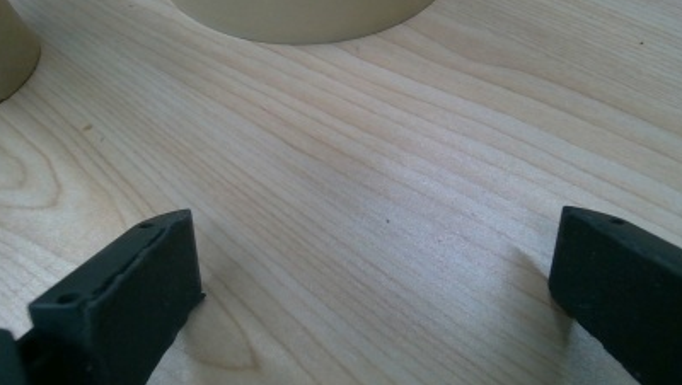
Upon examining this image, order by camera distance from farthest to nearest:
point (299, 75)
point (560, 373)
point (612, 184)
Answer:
point (299, 75)
point (612, 184)
point (560, 373)

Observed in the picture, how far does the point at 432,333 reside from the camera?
0.092m

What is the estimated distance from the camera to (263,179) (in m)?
0.112

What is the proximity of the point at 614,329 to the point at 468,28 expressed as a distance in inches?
4.60

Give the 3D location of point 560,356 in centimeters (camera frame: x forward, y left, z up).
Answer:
(8.9, -5.3, -4.0)

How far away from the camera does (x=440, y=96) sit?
0.127 meters

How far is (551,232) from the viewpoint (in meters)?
0.104

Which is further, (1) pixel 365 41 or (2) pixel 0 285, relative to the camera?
(1) pixel 365 41

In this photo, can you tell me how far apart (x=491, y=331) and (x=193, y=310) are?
0.075 meters

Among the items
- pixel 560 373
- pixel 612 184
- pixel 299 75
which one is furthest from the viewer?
pixel 299 75

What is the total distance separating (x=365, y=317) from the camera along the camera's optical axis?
0.093 meters

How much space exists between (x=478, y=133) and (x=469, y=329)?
6.1cm

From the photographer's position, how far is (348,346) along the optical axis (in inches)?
3.55

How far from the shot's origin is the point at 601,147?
11.7cm

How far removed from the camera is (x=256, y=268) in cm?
9.9

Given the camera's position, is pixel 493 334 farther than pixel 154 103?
No

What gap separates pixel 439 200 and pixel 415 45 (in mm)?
65

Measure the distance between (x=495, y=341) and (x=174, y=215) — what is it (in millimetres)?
81

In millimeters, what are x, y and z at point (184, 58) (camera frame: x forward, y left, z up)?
(135, 57, 49)

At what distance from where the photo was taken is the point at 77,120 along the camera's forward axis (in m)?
0.122

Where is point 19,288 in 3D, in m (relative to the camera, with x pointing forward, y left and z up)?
(0.097, 0.084, -0.025)

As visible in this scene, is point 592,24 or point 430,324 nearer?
point 430,324

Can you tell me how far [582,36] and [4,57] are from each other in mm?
204
